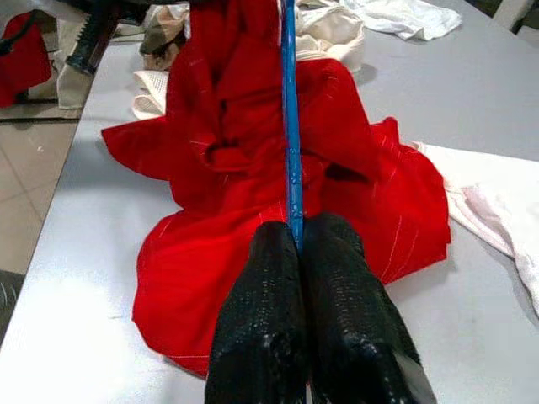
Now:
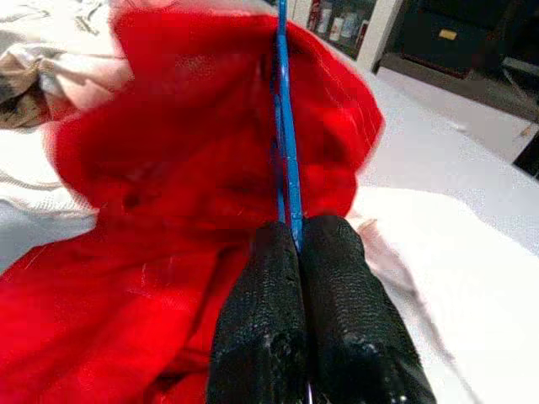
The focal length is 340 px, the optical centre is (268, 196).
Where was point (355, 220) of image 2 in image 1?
[460, 181]
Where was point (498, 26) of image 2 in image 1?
out of view
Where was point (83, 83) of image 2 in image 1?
hidden
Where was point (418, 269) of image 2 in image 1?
[524, 238]
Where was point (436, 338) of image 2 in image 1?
[531, 306]
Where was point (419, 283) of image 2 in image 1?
[522, 251]
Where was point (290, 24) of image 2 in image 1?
out of view
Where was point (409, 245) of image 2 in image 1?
[518, 213]
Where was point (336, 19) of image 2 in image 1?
out of view
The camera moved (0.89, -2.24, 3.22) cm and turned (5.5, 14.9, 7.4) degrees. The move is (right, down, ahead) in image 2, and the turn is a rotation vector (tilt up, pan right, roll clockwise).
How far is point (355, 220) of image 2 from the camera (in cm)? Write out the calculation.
Same point in image 1: (460, 181)
Lens distortion: small
Corrected for the turn = (460, 181) rotated by (-5.5, -14.9, -7.4) degrees = (355, 197)
Disparity in y = 197 − 220 = -23 px
Pixels from centre = 197 − 196 = 1 px
Depth = (focal length × move down − pixels from centre × move ahead) ÷ disparity = (340 × (-2.24) − 1 × 3.22) ÷ (-23) = (-761.6 − 3.22) ÷ (-23) = -764.82 ÷ (-23) = 33.3 cm
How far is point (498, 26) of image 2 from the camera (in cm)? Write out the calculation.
Same point in image 1: out of view, so can't triangulate
Depth by eye ≈ 102.3 cm
